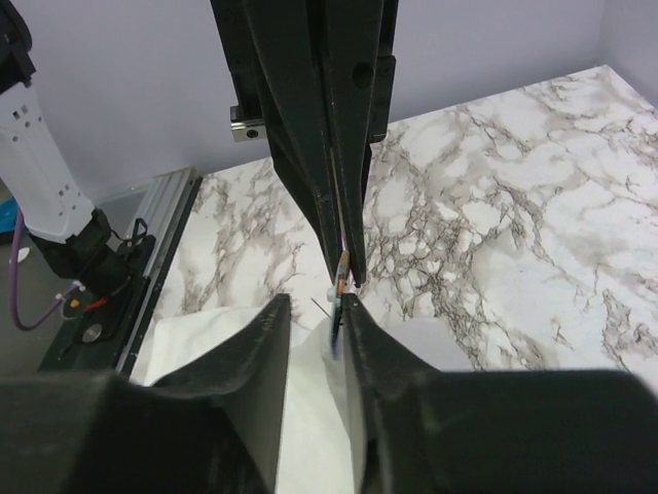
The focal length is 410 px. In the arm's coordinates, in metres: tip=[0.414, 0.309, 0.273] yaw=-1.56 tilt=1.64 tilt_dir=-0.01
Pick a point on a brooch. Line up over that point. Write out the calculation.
Brooch: pixel (340, 280)
Going straight down, the gripper lands at: (411, 483)
Error right in the picture ≈ 0.007 m, after correcting for the viewing angle (in raw pixels, the point is left of the landing spot)
Error up in the picture ≈ 0.016 m
Picture right, in the arm's axes = (cos(yaw), sin(yaw)) = (cos(-1.56), sin(-1.56)) = (0.011, -1.000)
Picture up, in the arm's axes = (-sin(yaw), cos(yaw)) = (1.000, 0.011)
Move = error right * picture right + error up * picture up = 0.007 * (0.011, -1.000) + 0.016 * (1.000, 0.011) = (0.016, -0.007) m
New position = tip + move = (0.414, 0.309) + (0.016, -0.007) = (0.430, 0.302) m
Distance to move = sqrt(0.016^2 + (-0.007)^2) = 0.017 m
Lined up to begin with (within 0.02 m)? 0.017 < 0.02, so yes
